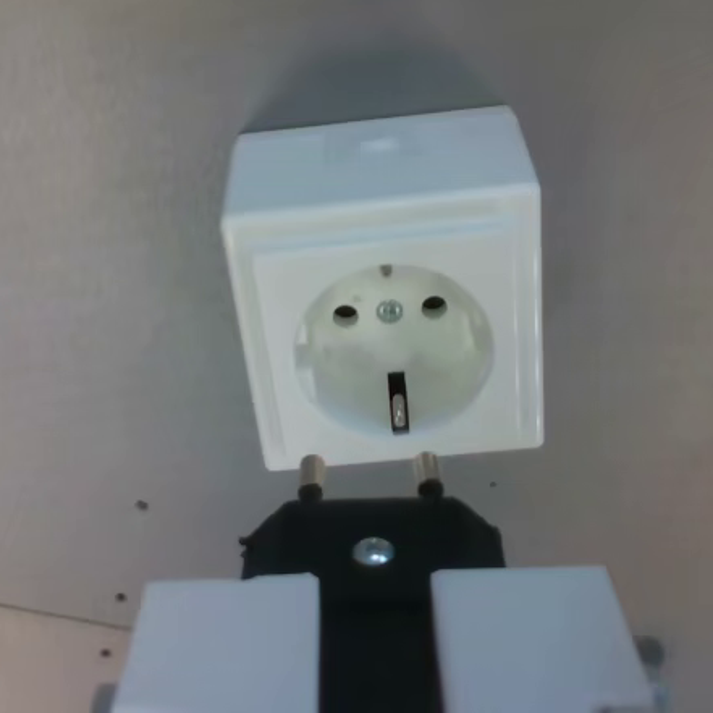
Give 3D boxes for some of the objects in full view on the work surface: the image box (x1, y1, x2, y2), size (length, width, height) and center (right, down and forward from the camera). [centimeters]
1. white power socket: [223, 107, 543, 470]; [6.0, 6.0, 5.0]; [0.7, -1.7, 21.5] cm

